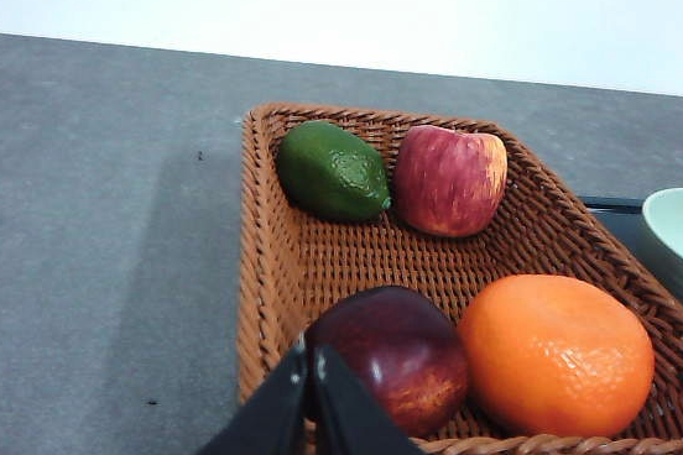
In a copy of this image mirrored left-to-right, is the bright orange fruit seen at (556, 355) to the left or right of the dark green fruit seen at (334, 170)?

left

Putting the bright orange fruit seen at (556, 355) and the streaked red apple in a lunchbox without changing their sideways order in the image, on which side does the streaked red apple end up: right or left?

left

Suppose two grippers wait at opposite side edges of the image. Which one, right or left, has the shorter reach to the streaked red apple?

right

In a Cartesian frame with y pointing up over the image, would subtracting the y of the streaked red apple from the y of the bright orange fruit seen at (556, 355) give a positive or negative number?

negative

